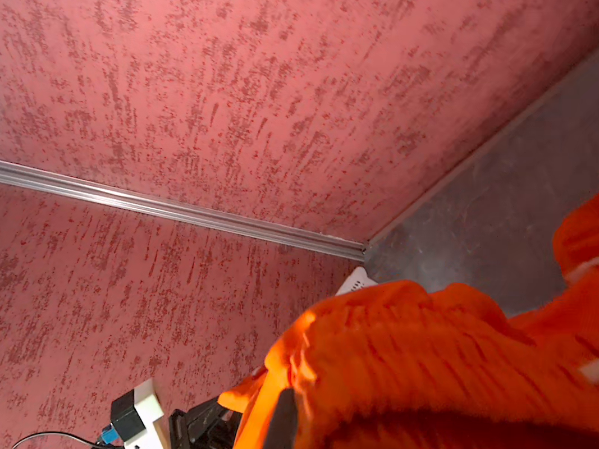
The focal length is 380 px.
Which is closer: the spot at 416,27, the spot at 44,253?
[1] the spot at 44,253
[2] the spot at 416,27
2
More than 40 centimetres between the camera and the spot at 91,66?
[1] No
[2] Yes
2
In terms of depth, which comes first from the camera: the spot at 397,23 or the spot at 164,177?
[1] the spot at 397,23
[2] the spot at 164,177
1
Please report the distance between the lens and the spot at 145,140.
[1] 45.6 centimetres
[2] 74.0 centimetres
2
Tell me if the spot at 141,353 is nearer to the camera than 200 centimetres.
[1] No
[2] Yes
2
